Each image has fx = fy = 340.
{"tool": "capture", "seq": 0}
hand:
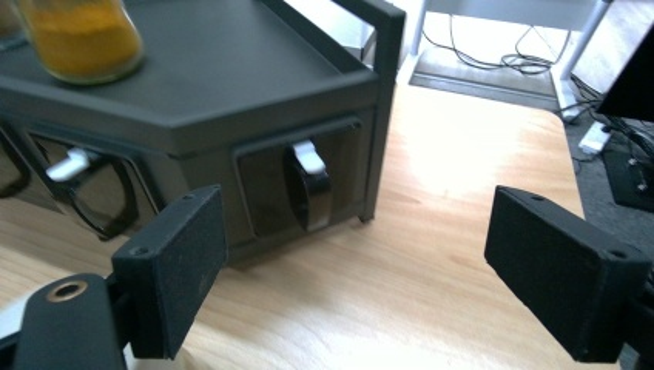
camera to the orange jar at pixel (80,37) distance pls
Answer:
196 millimetres
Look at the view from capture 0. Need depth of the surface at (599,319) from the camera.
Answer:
65 millimetres
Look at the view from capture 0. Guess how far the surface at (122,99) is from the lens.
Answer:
209 millimetres
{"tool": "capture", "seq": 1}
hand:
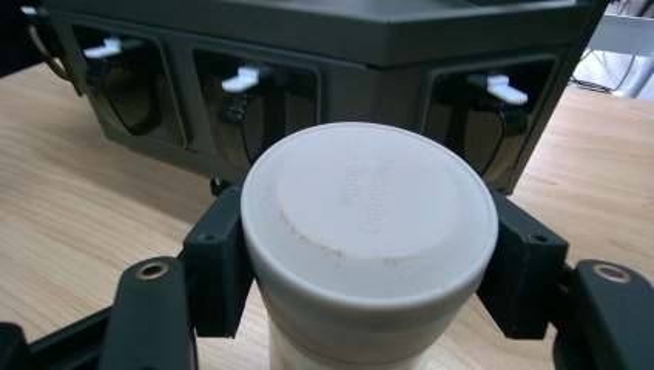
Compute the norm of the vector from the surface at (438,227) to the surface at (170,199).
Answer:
225 millimetres
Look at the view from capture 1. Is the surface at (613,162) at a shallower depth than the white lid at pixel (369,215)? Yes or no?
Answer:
no
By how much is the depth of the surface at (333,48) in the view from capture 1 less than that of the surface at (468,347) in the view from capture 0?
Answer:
68 millimetres
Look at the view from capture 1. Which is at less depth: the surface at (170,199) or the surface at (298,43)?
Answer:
the surface at (298,43)
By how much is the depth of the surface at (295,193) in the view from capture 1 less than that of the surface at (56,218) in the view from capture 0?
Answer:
208 millimetres
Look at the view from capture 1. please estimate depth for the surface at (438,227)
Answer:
70 millimetres
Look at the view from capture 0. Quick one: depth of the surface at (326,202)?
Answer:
188 millimetres
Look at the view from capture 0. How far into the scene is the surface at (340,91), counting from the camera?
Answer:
180 millimetres
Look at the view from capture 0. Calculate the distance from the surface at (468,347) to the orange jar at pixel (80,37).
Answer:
305 millimetres
